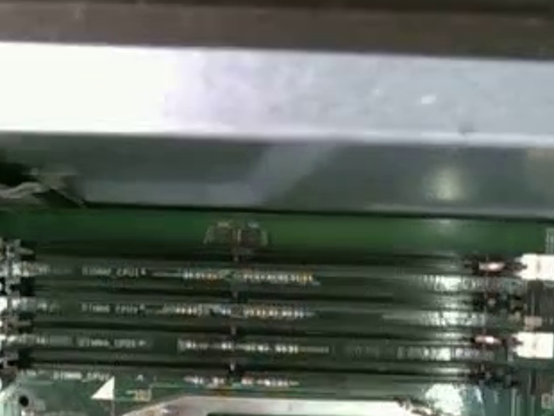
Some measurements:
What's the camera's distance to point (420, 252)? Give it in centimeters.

21.1 centimeters

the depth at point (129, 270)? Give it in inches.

7.8 inches

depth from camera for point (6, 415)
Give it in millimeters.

190 millimeters

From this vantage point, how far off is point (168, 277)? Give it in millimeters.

200 millimeters

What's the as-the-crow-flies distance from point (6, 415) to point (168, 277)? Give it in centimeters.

6.2 centimeters

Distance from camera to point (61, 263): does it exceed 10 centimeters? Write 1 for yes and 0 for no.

1

